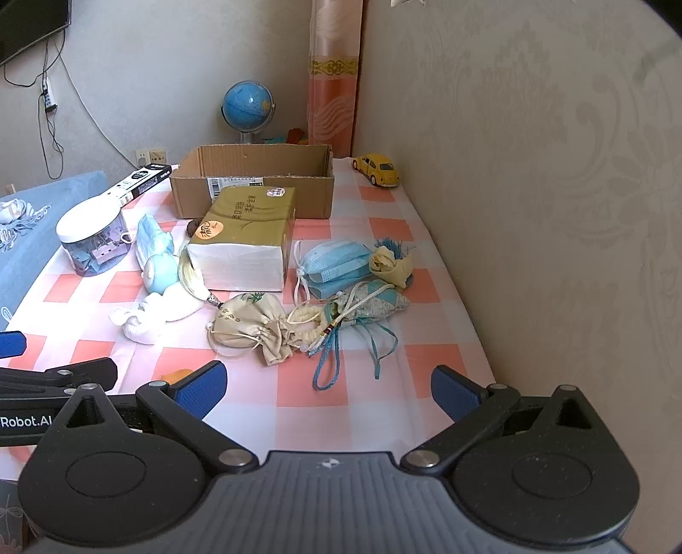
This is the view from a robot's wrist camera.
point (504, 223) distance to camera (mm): 266
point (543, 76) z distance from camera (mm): 172
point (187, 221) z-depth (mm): 421
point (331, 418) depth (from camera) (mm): 228
